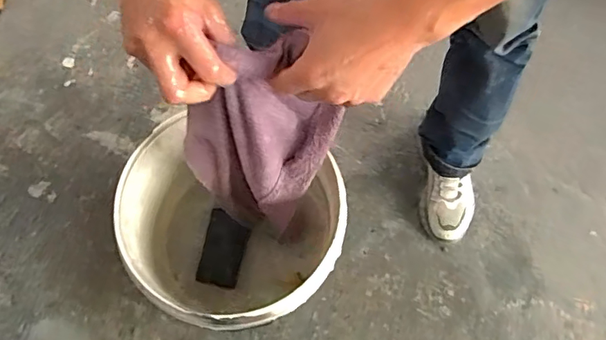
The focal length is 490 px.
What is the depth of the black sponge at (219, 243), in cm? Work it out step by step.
Edges: (221, 209), (203, 283)
True span ≈ 13.2 cm
Apparent span = √((221 − 203)² + (283 − 209)²) = 76 px
Distance = focal length × true span ÷ apparent span = 490 × 13.2 ÷ 76 = 85.1 cm
